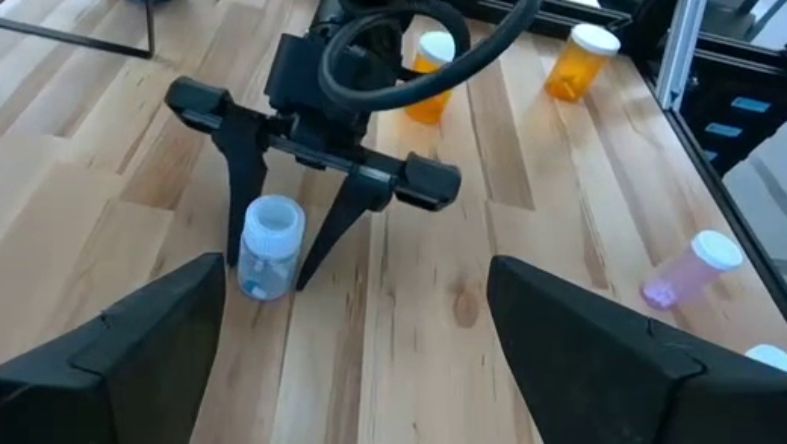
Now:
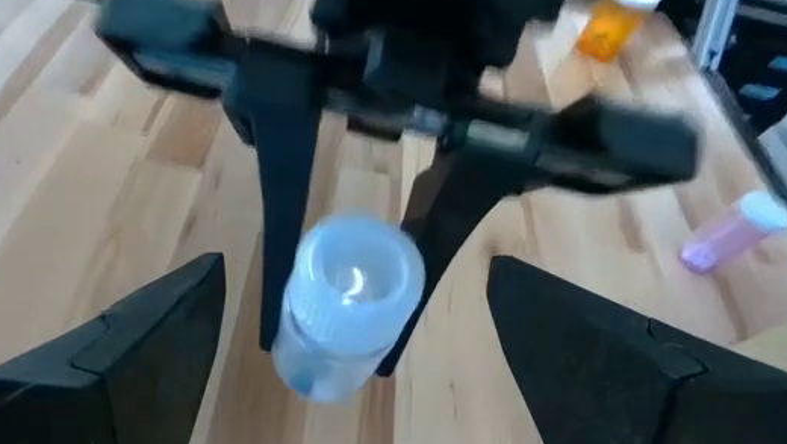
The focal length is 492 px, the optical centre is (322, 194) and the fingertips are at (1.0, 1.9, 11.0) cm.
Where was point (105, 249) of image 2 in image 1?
[77, 283]
